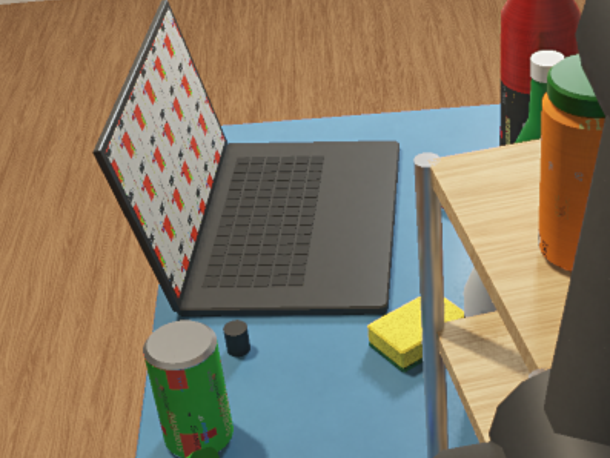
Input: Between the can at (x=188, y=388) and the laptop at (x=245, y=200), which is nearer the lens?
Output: can
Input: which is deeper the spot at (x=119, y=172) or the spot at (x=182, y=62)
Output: spot at (x=182, y=62)
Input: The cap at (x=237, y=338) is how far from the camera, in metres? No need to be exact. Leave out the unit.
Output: 1.2
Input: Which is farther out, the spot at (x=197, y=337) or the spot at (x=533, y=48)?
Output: spot at (x=533, y=48)
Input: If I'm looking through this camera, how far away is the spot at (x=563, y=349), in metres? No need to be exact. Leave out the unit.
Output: 0.5
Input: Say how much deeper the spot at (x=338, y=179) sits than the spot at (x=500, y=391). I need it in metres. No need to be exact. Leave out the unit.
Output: 0.6
